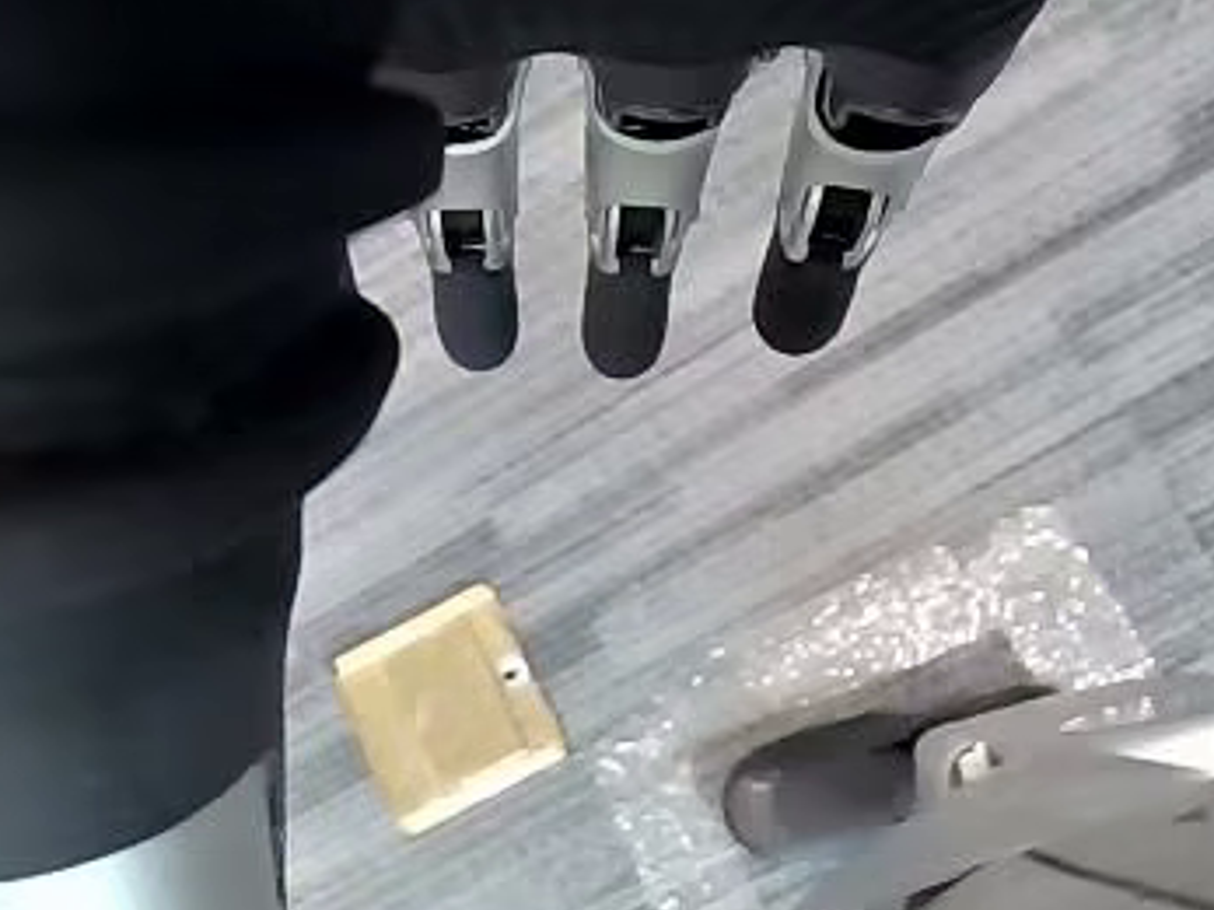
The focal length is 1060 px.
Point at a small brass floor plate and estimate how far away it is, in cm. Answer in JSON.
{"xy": [449, 715], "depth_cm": 61.9}
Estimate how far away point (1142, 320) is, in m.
0.562
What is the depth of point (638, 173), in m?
0.144
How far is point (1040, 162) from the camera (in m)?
0.580
